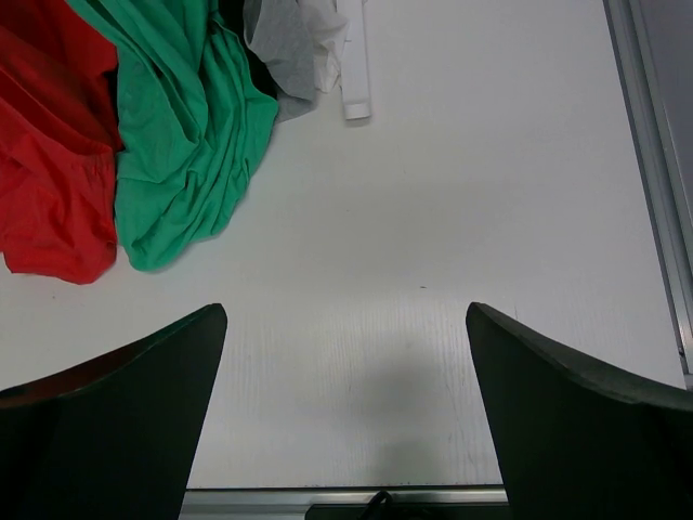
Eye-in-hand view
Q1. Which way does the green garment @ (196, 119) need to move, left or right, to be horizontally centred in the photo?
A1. right

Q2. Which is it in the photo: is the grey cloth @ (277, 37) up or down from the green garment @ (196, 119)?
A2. up

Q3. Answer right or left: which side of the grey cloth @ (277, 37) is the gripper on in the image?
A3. right

